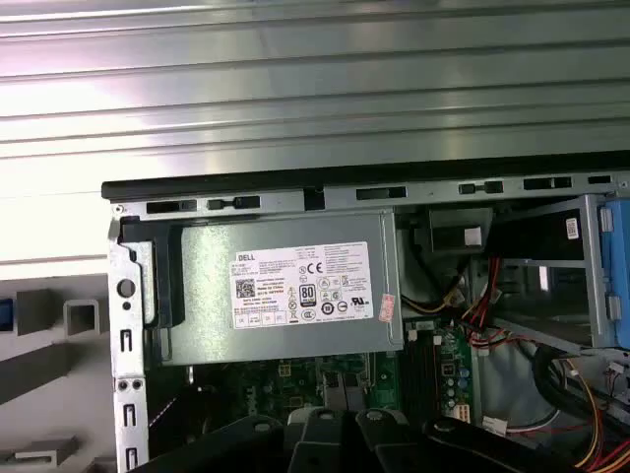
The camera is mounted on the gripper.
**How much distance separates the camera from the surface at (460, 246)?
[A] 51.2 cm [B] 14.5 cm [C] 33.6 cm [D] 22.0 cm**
[D]

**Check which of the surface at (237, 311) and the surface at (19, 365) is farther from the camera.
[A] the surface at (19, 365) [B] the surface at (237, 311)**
[A]

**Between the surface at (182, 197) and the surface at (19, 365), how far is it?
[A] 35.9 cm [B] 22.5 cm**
[B]

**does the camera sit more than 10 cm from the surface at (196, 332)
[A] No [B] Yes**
[B]

